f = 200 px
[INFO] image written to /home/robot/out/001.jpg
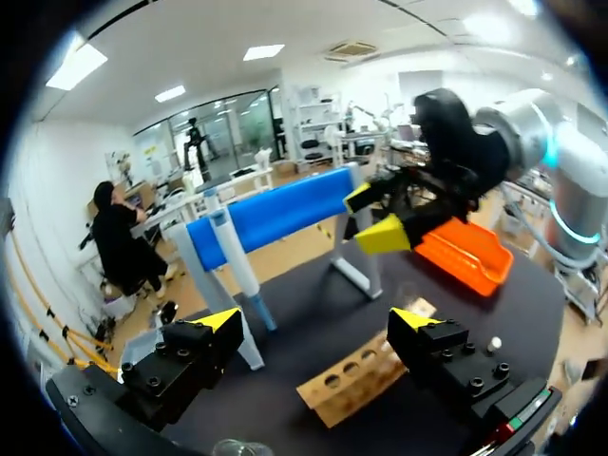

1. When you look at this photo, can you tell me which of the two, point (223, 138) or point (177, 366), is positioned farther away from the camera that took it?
Point (223, 138).
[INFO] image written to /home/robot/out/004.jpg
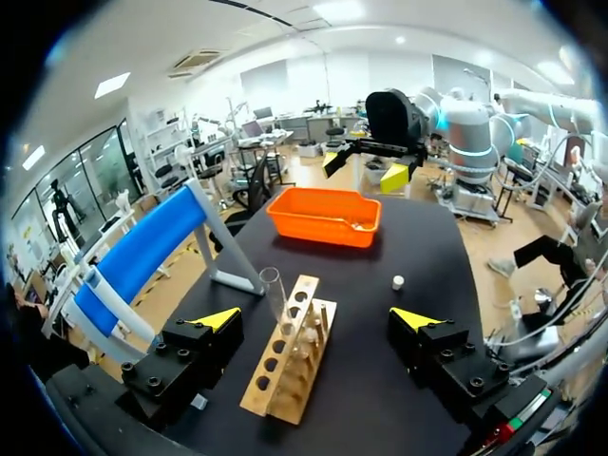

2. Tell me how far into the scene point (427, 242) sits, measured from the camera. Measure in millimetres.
497 millimetres.
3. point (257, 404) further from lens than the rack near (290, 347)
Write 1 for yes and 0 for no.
0
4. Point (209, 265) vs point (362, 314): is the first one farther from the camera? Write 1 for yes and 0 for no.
1
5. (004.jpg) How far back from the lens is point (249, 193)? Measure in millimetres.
1012 millimetres.
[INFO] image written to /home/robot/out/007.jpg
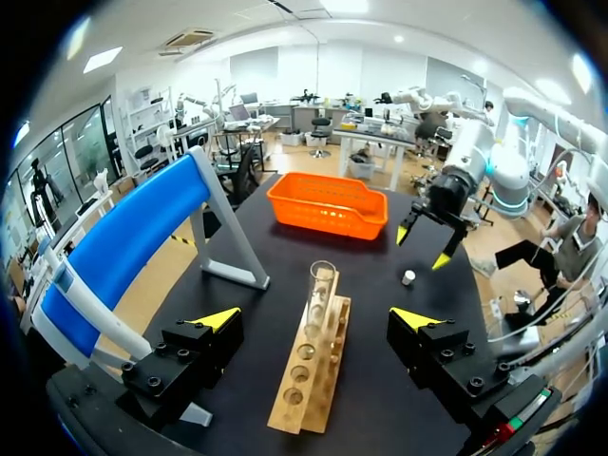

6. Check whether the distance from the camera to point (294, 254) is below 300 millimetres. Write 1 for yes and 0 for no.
0
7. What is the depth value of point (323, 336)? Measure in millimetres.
233 millimetres.
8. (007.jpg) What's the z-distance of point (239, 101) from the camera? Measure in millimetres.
2570 millimetres.
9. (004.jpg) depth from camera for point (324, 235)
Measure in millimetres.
521 millimetres.
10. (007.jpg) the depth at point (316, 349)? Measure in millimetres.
219 millimetres.
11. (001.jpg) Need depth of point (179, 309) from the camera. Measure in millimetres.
1408 millimetres.
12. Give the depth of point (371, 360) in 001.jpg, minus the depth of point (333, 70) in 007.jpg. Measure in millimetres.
-3357 millimetres.
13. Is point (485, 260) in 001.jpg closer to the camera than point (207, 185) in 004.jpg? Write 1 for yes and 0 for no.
1
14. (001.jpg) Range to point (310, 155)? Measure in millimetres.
3088 millimetres.
